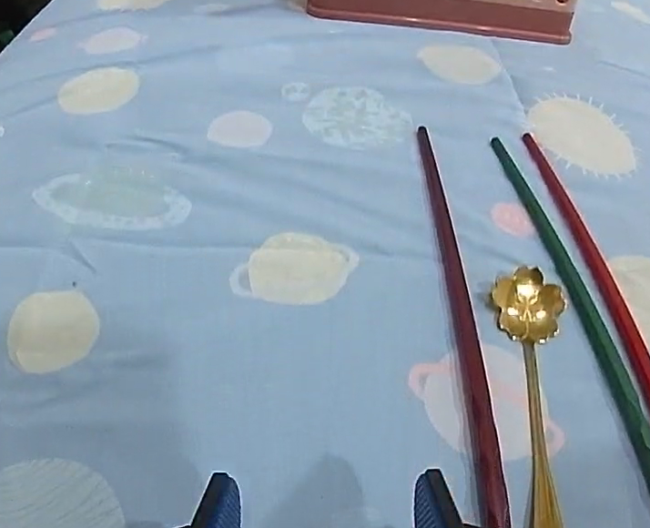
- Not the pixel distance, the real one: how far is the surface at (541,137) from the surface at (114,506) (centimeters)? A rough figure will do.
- Roughly 25 centimeters in a straight line.
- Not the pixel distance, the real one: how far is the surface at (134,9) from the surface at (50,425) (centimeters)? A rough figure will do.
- Roughly 31 centimeters in a straight line.
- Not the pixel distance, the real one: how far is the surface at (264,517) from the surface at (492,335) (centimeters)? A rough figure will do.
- Roughly 10 centimeters in a straight line.
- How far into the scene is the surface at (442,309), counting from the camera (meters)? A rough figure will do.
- Close to 0.19 meters.
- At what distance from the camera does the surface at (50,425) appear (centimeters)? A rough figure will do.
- 15 centimeters or so.
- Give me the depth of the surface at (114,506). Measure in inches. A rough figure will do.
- Somewhere near 5 inches.
